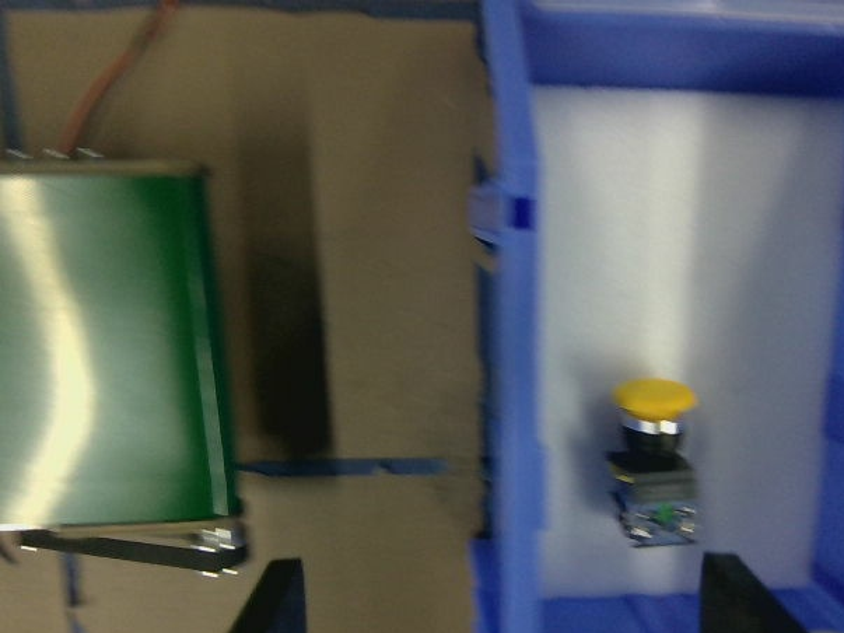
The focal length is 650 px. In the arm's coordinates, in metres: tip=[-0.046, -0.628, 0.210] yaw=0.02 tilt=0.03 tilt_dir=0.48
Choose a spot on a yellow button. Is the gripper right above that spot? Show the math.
Yellow button: pixel (654, 399)
Going straight down, the gripper lands at: (464, 400)
Gap right in the picture ≈ 0.097 m
Gap up in the picture ≈ 0.005 m
Picture right, in the arm's axes = (cos(yaw), sin(yaw)) = (cos(0.02), sin(0.02)) = (1.000, 0.020)
Picture up, in the arm's axes = (-sin(yaw), cos(yaw)) = (-0.020, 1.000)
Move = gap right × picture right + gap up × picture up = 0.097 × (1.000, 0.020) + 0.005 × (-0.020, 1.000) = (0.097, 0.007) m
Target = tip + move = (-0.046, -0.628) + (0.097, 0.007) = (0.051, -0.621) m
Length of the move = √(0.097² + 0.007²) = 0.097 m
Lined up (within 0.02 m)? 0.097 ≥ 0.02, so no
